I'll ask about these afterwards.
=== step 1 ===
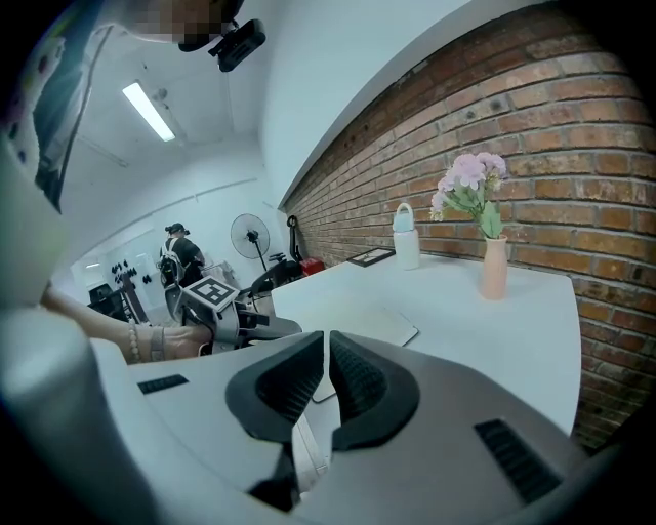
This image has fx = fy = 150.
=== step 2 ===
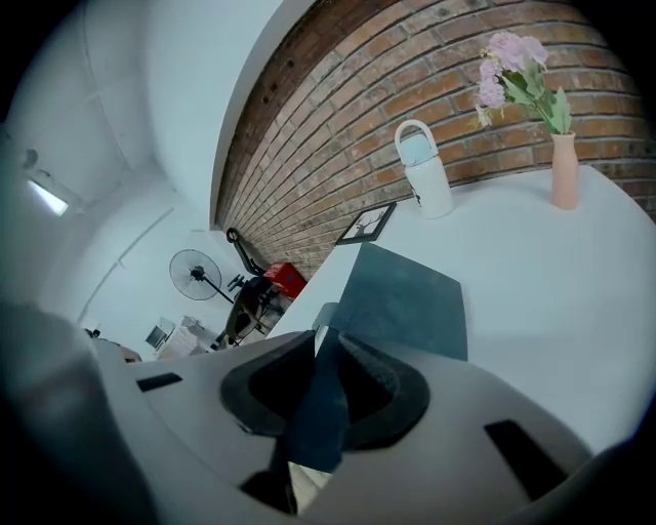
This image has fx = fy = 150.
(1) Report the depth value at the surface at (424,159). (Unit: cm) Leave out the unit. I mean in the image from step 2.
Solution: 25.7
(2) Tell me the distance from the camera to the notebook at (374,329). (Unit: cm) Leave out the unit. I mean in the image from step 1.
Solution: 28.9
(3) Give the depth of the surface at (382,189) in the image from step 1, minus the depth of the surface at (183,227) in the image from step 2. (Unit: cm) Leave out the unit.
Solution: -127.1
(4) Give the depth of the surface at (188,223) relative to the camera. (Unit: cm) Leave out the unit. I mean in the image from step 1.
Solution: 237.2
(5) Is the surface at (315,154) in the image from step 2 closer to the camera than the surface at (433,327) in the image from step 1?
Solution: no
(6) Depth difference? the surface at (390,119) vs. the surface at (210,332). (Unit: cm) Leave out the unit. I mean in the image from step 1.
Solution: 33.0
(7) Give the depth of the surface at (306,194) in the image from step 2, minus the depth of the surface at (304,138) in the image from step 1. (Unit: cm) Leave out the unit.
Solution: -18.0
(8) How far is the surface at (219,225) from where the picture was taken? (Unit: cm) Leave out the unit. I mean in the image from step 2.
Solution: 213.7
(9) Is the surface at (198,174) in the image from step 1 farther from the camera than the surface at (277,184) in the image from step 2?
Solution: yes
